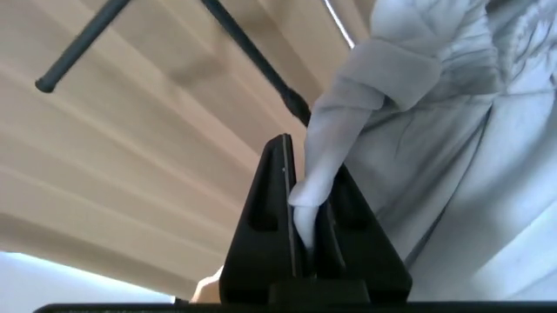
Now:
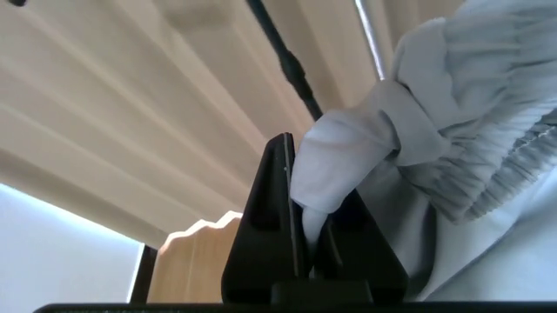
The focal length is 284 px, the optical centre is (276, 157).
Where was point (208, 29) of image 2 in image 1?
[209, 80]
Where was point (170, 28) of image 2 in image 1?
[174, 85]
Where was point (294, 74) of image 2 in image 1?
[298, 108]
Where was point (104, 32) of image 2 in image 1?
[115, 100]
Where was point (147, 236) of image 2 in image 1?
[177, 289]
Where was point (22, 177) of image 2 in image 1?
[51, 249]
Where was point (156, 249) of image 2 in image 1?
[187, 300]
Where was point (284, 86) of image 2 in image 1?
[290, 121]
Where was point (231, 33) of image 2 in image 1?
[231, 79]
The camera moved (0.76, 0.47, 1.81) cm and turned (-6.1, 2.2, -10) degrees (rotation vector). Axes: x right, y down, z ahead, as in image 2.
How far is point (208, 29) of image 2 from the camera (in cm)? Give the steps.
In image 1: (209, 80)
Lens distortion: small
Corrected for the turn = (209, 80) rotated by (6.1, -2.2, 10) degrees = (212, 34)
Disparity in y = 34 − 29 = 5 px, too small to triangulate
Estimated depth ≈ 67.8 cm
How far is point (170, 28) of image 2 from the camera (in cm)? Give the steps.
In image 1: (174, 85)
Lens distortion: small
Corrected for the turn = (174, 85) rotated by (6.1, -2.2, 10) degrees = (175, 32)
Disparity in x = 175 − 170 = 5 px, too small to triangulate
Estimated depth ≈ 65.1 cm
